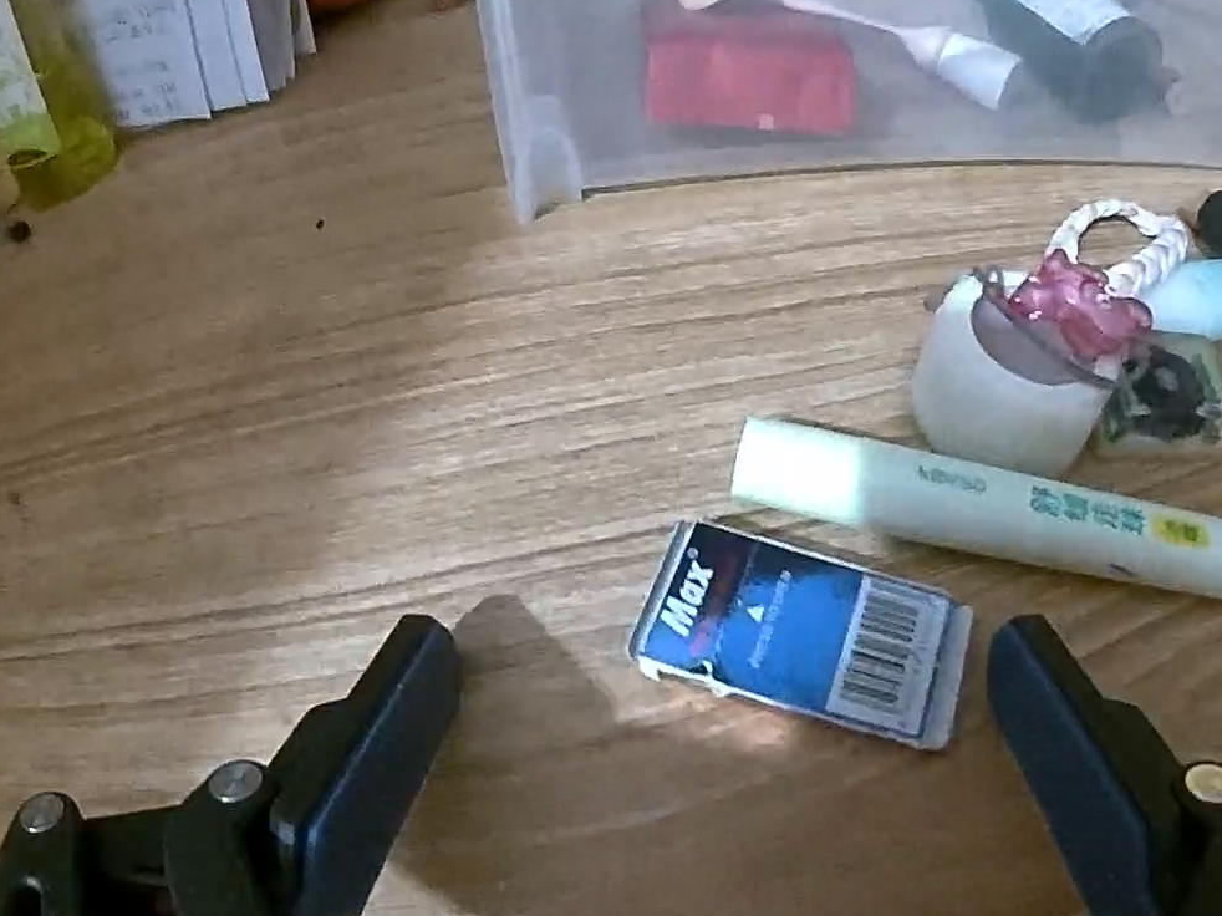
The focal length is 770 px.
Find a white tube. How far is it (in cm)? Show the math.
Position in the image: (818, 473)
Edge pixels: (995, 557), (1014, 473)
Span in pixels = sqrt((1014 - 995)^2 + (557 - 473)^2) = 86 px
Physical span ≈ 1.5 cm
Depth = focal length * physical span / span in pixels = 770 * 1.5 / 86 = 13.4 cm
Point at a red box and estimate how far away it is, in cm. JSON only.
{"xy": [721, 69], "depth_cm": 16.9}
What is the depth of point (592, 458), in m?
0.146
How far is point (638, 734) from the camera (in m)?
0.114
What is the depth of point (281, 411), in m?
0.150
